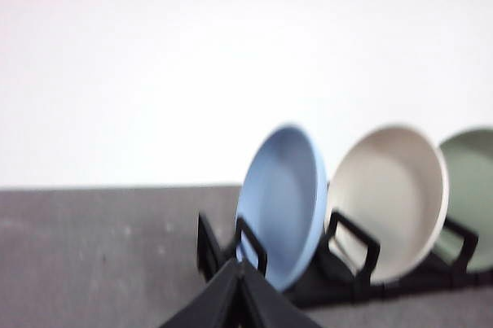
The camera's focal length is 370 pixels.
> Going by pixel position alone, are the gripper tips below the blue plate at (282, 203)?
Yes.
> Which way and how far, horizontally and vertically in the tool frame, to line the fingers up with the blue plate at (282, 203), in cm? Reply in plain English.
The in-plane displacement from the gripper axis to the blue plate at (282, 203) amounts to 5.6 cm right and 10.6 cm down.
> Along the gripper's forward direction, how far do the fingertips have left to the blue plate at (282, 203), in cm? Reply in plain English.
In the pointing direction, the distance still to close between the jaws and the blue plate at (282, 203) is 33.9 cm.
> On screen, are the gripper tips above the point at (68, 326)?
Yes.
